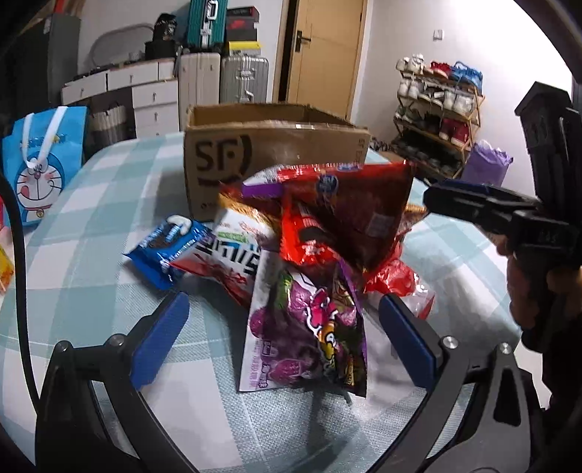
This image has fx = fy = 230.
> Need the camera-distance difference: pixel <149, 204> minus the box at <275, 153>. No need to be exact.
46 mm
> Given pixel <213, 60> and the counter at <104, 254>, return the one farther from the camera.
pixel <213, 60>
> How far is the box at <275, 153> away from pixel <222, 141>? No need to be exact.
60 mm
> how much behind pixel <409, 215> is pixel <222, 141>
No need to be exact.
33 mm
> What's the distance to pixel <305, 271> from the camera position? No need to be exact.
142 mm
